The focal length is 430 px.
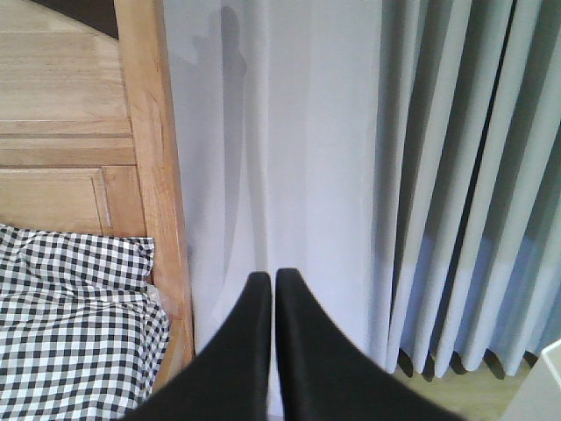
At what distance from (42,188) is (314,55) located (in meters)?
0.56

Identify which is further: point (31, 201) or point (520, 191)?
point (520, 191)

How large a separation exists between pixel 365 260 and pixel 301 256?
5.53 inches

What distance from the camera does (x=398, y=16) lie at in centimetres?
86.5

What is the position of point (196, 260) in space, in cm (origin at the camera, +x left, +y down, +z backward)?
(16.2, 15.1, -95.5)

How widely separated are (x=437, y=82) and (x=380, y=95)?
0.12m

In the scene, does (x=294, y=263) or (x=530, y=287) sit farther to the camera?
(x=530, y=287)

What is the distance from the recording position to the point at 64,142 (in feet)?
2.53

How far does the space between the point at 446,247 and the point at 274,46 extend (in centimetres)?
65.6

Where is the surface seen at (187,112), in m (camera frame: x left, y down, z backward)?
(0.167, -0.158, -0.869)

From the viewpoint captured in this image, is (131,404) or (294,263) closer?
(131,404)

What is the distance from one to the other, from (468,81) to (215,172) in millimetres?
580

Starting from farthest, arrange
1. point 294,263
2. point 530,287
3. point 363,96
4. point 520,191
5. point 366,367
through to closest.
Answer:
point 530,287, point 520,191, point 294,263, point 363,96, point 366,367

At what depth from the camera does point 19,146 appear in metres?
0.77

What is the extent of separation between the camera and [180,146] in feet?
2.90

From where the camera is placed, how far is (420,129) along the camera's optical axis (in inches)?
38.77

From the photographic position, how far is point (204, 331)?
990mm

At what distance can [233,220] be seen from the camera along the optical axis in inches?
37.37

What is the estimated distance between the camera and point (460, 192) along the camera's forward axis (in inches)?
40.19

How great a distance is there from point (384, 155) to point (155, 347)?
0.62 m

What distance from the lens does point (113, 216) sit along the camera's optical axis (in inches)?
32.73

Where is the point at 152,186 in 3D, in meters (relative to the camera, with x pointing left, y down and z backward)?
(0.214, -0.010, -0.794)

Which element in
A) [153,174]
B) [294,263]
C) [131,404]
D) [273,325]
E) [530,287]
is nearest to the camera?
[273,325]
